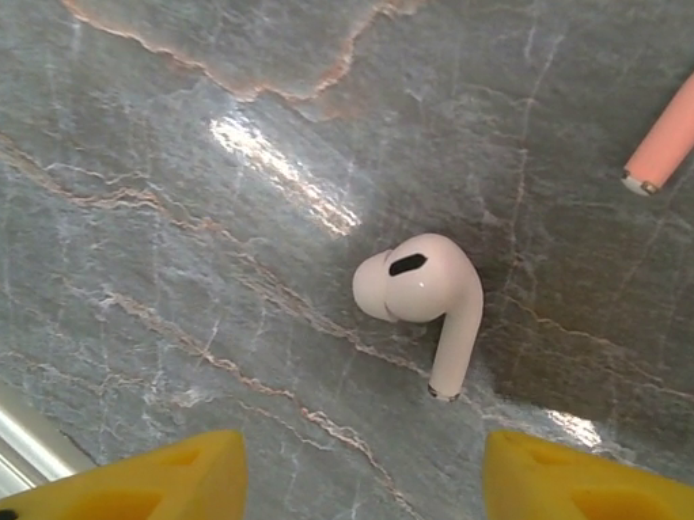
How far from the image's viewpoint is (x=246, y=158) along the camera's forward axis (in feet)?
0.355

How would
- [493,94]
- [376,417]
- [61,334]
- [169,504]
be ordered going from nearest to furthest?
[169,504] → [493,94] → [376,417] → [61,334]

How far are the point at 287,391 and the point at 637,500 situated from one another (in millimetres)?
75

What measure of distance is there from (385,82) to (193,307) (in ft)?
0.223

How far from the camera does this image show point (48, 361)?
150 millimetres

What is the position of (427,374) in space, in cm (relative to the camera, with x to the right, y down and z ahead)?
(1.6, 2.3, 10.9)

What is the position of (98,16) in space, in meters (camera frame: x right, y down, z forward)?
(-0.052, -0.051, 0.111)

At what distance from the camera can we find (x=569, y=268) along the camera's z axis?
9.2cm

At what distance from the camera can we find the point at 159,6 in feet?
0.344

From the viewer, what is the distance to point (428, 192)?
3.82 inches

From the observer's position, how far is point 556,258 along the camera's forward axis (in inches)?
3.65

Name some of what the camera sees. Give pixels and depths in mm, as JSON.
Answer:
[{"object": "worktop", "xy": [99, 109], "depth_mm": 117}, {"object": "white earbud", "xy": [418, 288], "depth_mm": 89}]

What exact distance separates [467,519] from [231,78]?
0.346 ft

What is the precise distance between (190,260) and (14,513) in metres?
0.064

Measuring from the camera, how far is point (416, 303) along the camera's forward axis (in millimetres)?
90

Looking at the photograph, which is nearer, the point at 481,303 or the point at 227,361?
the point at 481,303

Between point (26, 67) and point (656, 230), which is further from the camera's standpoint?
point (26, 67)

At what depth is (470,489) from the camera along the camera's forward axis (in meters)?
0.113
